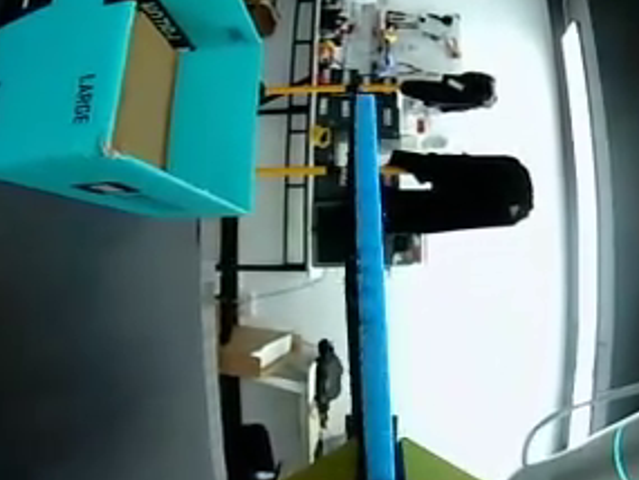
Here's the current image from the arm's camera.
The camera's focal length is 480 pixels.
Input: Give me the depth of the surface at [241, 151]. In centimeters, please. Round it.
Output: 70 cm
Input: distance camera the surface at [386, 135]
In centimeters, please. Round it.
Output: 278 cm
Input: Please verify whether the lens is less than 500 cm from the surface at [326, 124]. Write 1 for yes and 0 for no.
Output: 1
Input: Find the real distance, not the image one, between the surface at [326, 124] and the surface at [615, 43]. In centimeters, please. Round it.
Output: 221 cm
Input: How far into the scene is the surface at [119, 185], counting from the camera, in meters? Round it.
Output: 0.42 m
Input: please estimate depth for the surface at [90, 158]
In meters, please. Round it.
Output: 0.31 m
